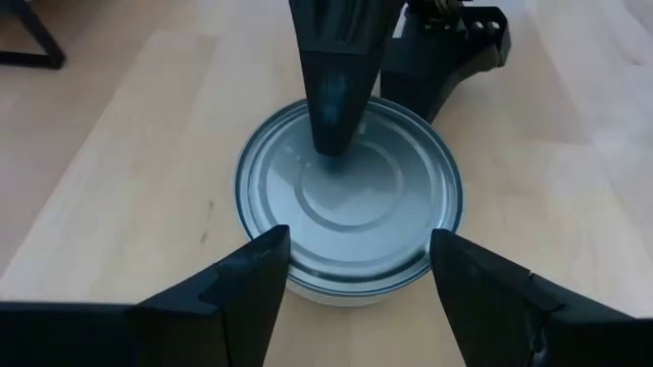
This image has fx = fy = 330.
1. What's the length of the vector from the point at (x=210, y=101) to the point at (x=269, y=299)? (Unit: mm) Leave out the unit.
144
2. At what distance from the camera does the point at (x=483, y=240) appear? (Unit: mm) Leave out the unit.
149
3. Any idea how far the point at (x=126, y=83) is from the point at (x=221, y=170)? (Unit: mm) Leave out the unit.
90
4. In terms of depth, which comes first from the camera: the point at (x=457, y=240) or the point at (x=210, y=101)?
point at (x=457, y=240)
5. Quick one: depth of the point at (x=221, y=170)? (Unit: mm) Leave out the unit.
167
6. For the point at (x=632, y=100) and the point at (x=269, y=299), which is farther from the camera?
point at (x=632, y=100)
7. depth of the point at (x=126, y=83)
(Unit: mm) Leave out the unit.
195
